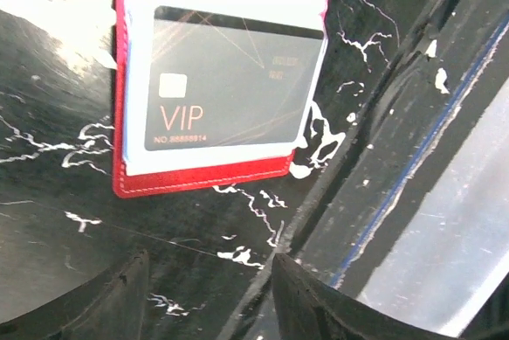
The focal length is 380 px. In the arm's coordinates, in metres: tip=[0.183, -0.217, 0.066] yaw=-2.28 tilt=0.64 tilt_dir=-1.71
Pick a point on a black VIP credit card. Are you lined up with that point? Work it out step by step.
Black VIP credit card: at (234, 65)
Spot straight below the gripper: (154, 205)
Offset right in the image ≈ 0.035 m
Offset up in the image ≈ 0.064 m
Image right, in the arm's axes = (cos(yaw), sin(yaw)) = (cos(-2.28), sin(-2.28)) = (-0.651, -0.759)
Image up, in the arm's axes = (-sin(yaw), cos(yaw)) = (0.759, -0.651)
Move = offset right · image right + offset up · image up = 0.035 · (-0.651, -0.759) + 0.064 · (0.759, -0.651) = (0.026, -0.068) m
New position = tip + move = (0.183, -0.217) + (0.026, -0.068) = (0.209, -0.285) m
Length of the move = √(0.026² + (-0.068)²) = 0.073 m
Lined up (within 0.02 m)? 0.073 ≥ 0.02, so no
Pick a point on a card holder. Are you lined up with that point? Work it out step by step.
Card holder: at (262, 161)
Spot straight below the gripper: (154, 205)
Offset right in the image ≈ 0.061 m
Offset up in the image ≈ 0.012 m
Image right, in the arm's axes = (cos(yaw), sin(yaw)) = (cos(-2.28), sin(-2.28)) = (-0.651, -0.759)
Image up, in the arm's axes = (-sin(yaw), cos(yaw)) = (0.759, -0.651)
Move = offset right · image right + offset up · image up = 0.061 · (-0.651, -0.759) + 0.012 · (0.759, -0.651) = (-0.031, -0.054) m
New position = tip + move = (0.183, -0.217) + (-0.031, -0.054) = (0.152, -0.271) m
Length of the move = √((-0.031)² + (-0.054)²) = 0.062 m
Lined up (within 0.02 m)? 0.062 ≥ 0.02, so no
